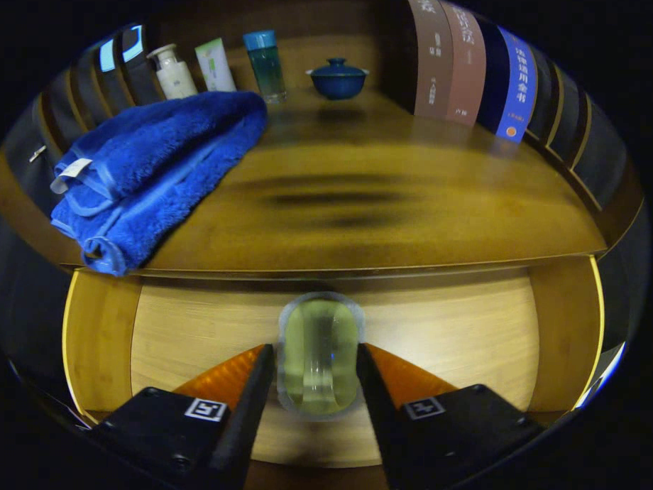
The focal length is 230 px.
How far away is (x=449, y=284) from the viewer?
21.1 centimetres

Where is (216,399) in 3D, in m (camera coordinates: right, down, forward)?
(-0.044, 0.072, 0.066)

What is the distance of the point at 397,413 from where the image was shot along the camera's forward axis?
0.06 meters

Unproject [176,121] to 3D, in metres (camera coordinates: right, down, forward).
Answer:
(-0.090, -0.089, 0.101)

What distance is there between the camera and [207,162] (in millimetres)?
129

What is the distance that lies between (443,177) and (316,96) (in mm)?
216

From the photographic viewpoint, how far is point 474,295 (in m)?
0.20

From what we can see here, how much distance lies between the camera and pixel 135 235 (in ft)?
0.30

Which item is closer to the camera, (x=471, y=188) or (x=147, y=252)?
(x=147, y=252)

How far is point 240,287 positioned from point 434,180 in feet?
0.67

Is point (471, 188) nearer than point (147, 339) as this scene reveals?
Yes

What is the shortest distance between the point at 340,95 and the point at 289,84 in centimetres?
13.0

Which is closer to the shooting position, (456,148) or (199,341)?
(456,148)

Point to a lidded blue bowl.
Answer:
[338, 79]

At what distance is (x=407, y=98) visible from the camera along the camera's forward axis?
0.20m

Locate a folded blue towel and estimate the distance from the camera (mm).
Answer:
(158, 167), 102 mm

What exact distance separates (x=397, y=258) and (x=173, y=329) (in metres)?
0.24

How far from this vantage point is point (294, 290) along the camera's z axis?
0.713 feet

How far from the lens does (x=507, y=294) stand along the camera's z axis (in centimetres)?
19.8
